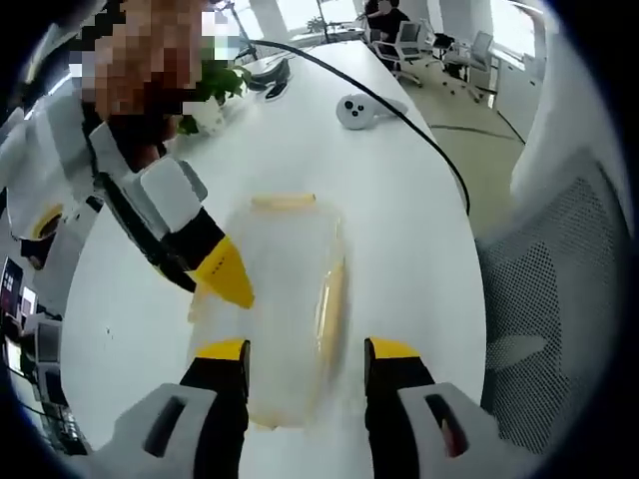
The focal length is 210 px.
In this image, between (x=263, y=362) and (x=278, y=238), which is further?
(x=278, y=238)

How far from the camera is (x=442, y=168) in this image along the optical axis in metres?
0.254

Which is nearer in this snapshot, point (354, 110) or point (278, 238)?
point (278, 238)

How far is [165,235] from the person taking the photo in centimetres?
7.3

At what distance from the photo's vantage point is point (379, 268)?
20.8 cm

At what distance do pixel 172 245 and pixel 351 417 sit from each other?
196 millimetres

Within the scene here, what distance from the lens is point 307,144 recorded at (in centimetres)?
33.8

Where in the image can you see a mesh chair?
(559, 299)

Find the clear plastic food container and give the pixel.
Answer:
[275, 309]

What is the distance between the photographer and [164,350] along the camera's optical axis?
0.208 metres

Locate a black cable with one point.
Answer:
(418, 131)

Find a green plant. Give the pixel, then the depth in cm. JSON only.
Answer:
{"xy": [215, 85], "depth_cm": 38.0}

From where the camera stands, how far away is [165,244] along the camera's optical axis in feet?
0.254

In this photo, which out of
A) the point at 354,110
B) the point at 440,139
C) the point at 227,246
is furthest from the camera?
the point at 440,139

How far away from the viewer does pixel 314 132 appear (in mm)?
354

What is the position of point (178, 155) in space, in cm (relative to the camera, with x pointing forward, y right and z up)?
(48.3, -40.1, 25.3)

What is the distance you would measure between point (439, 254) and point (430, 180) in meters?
0.111

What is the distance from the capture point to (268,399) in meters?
0.164

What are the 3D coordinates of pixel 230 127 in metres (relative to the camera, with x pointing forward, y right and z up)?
(0.466, -0.226, 0.302)

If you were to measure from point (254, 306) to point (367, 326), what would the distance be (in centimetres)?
12.1

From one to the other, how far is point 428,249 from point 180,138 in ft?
2.600
